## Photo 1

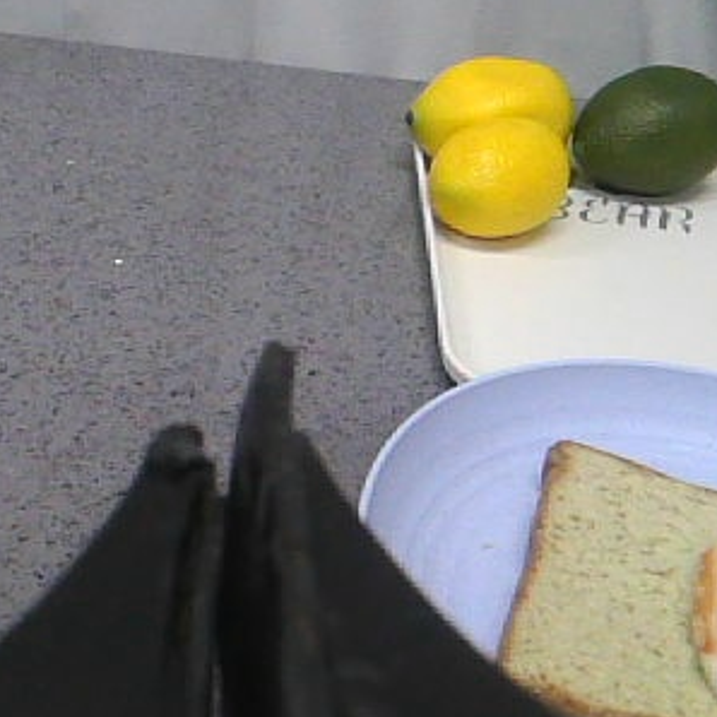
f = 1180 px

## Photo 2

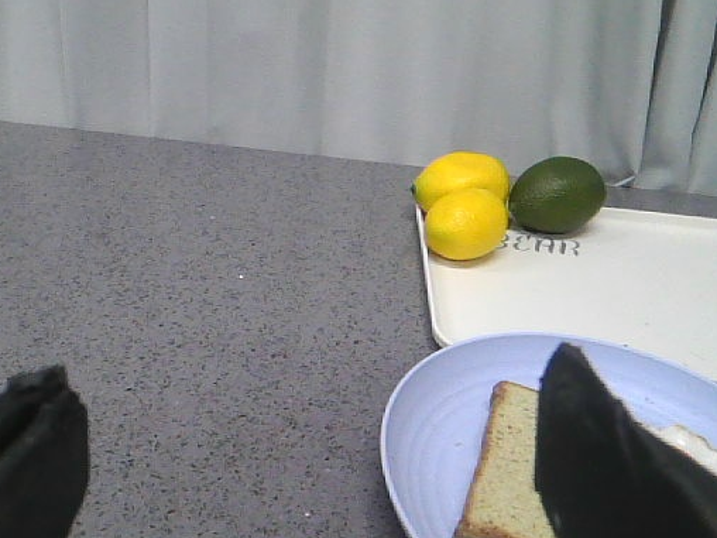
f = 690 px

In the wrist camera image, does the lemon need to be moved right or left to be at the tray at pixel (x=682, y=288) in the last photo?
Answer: right
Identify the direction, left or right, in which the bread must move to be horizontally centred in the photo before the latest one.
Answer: left
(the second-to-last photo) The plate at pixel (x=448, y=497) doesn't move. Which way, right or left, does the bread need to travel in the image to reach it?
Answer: left
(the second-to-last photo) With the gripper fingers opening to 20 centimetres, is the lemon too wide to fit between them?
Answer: no
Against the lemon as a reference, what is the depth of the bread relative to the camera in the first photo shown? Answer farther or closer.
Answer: closer
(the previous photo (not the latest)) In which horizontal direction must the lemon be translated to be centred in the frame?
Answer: left
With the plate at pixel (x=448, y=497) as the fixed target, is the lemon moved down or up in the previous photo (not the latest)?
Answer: down
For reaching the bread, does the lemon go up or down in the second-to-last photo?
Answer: down
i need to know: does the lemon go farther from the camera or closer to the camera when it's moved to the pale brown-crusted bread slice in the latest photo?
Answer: closer
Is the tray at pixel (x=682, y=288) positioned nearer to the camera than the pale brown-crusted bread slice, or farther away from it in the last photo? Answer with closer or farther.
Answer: farther
